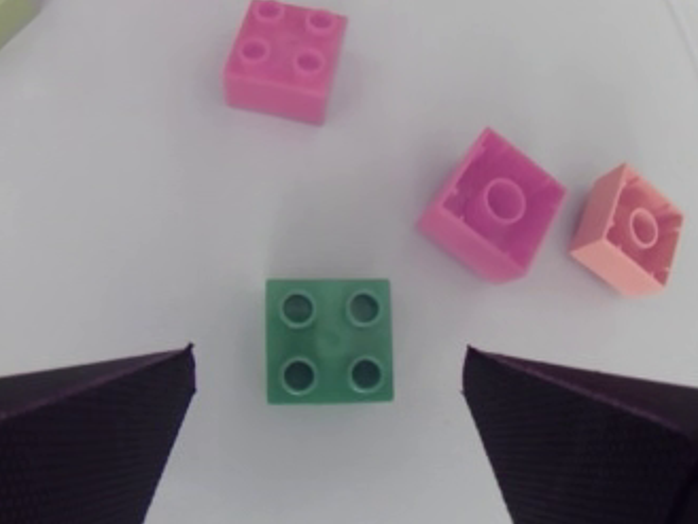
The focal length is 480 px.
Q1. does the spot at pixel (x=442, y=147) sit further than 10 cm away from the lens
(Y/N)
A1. Y.

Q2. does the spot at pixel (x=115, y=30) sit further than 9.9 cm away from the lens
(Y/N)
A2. Y.

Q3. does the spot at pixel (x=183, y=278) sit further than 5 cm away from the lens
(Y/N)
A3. Y.

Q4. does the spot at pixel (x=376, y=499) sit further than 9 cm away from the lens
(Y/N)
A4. Y.

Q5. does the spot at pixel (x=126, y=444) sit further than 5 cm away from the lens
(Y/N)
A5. Y.

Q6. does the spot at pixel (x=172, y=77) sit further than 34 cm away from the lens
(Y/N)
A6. N.

